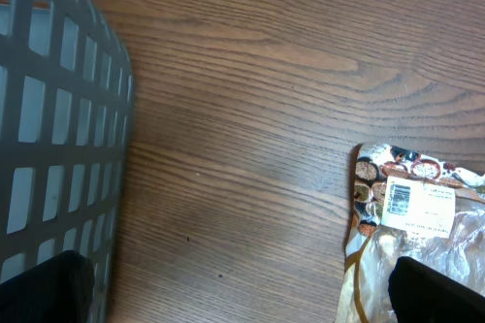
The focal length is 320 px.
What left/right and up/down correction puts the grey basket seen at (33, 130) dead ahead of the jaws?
left: 8.9 cm and up: 2.3 cm
